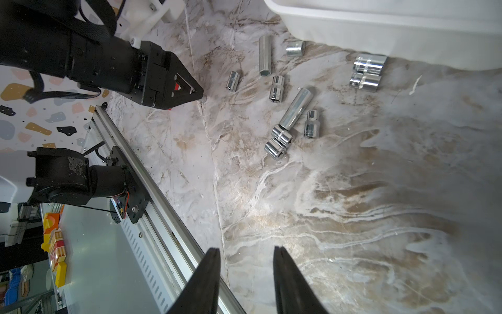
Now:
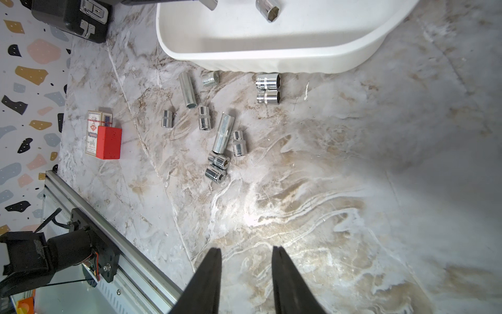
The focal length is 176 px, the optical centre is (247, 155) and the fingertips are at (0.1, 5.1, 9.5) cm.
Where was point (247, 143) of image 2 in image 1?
[321, 126]
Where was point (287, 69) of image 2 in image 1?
[402, 54]
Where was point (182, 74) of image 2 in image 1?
[264, 37]
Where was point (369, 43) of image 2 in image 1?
out of view
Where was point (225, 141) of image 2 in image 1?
[295, 118]
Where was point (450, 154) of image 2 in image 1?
out of view
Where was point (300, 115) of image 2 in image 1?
[398, 110]
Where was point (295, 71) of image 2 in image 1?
[412, 57]
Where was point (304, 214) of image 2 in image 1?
[372, 220]
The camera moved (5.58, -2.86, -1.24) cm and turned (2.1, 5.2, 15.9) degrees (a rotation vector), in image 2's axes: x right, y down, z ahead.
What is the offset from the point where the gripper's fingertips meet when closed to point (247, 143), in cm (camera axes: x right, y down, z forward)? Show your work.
Same point in image 1: (321, 126)
Lens distortion: small
With the camera's turn undone = (321, 126) rotated by (-2.1, -5.2, -15.9) degrees = (293, 117)
Parallax in x = 293 − 247 = 46 px
Pixels from centre = 293 − 247 = 46 px
Depth = (focal length × move right − pixels from centre × move ahead) ÷ parallax = (176 × 5.58 − 46 × (-1.24)) ÷ 46 = (982.08 − (-57.04)) ÷ 46 = 1039.12 ÷ 46 = 22.6 cm
Right of the camera = (x − centre x) × depth ÷ focal length = (247 − 247) × 22.6 ÷ 176 = 0.0 cm
Down from the camera = (y − centre y) × depth ÷ focal length = (143 − 155) × 22.6 ÷ 176 = -1.5 cm
Offset = (right, down, depth) − fingertips = (0.0, -1.5, 22.6) − (0.1, 5.1, 9.5) = (-0.1, -6.6, 13.1) cm
Between the fingers? no
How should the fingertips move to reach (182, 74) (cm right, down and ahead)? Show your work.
Same point in image 1: (264, 37)
Lens distortion: small
With the camera's turn undone = (264, 37) rotated by (-2.1, -5.2, -15.9) degrees = (217, 48)
Parallax in x = 217 − 182 = 35 px
Pixels from centre = 217 − 247 = -30 px
Depth = (focal length × move right − pixels from centre × move ahead) ÷ parallax = (176 × 5.58 − (-30) × (-1.24)) ÷ 35 = (982.08 − 37.2) ÷ 35 = 944.88 ÷ 35 = 27.0 cm
Right of the camera ≈ -9.9 cm
Down from the camera ≈ -11.7 cm
Offset = (right, down, depth) − fingertips = (-9.9, -11.7, 27.0) − (0.1, 5.1, 9.5) = (-10.0, -16.8, 17.5) cm
Between the fingers? no
